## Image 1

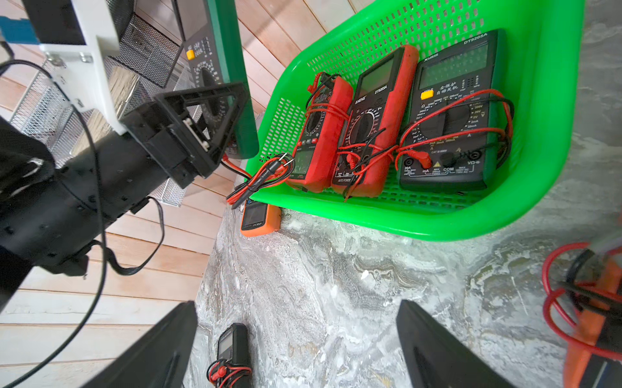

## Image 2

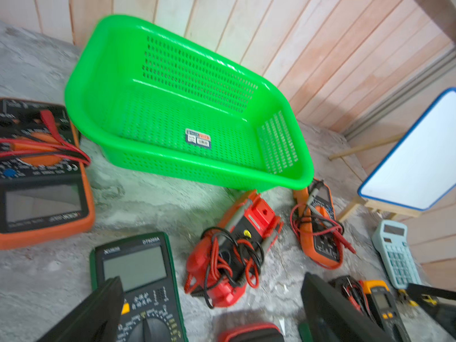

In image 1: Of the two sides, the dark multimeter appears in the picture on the right.
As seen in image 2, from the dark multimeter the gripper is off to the right.
